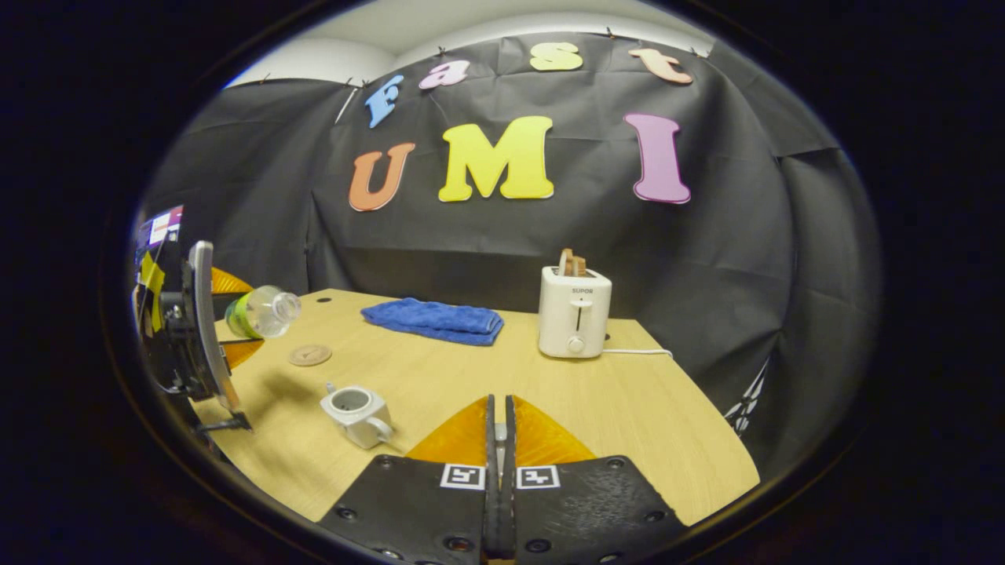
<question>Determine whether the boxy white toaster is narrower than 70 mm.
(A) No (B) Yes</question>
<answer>(A)</answer>
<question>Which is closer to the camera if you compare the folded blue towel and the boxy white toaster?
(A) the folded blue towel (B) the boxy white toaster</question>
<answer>(B)</answer>
